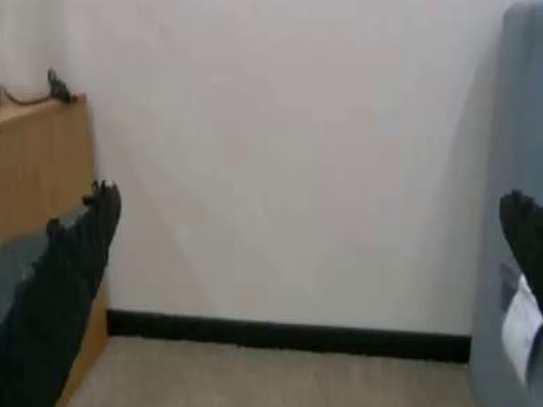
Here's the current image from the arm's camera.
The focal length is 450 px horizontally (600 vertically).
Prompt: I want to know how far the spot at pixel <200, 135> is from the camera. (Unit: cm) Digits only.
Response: 95.7

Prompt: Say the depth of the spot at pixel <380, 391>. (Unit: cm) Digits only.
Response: 92.4

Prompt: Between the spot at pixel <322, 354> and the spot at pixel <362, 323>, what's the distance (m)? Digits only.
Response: 0.105

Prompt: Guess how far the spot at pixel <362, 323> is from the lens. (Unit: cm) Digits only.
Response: 99.9

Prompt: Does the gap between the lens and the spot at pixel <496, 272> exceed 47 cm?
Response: Yes

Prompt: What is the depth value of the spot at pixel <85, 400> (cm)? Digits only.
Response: 90.3

